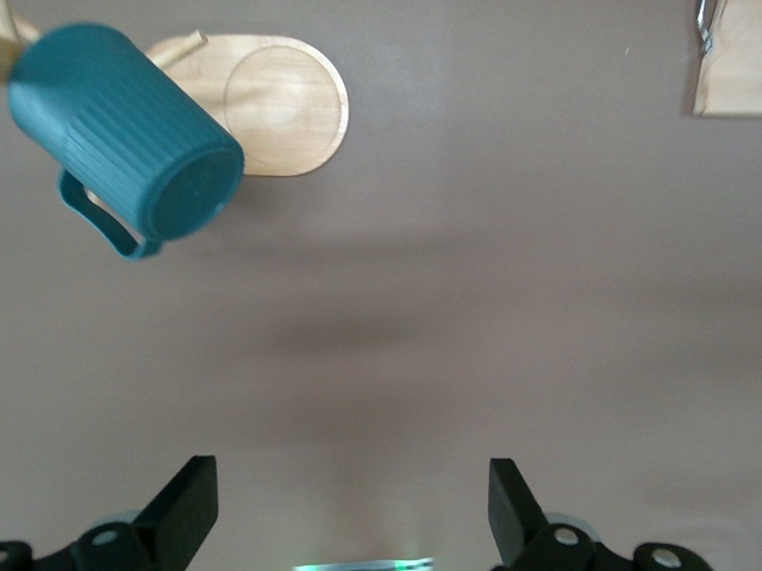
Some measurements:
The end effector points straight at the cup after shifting 12 centimetres left and 13 centimetres up.
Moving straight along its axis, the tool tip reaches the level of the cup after 8 centimetres.
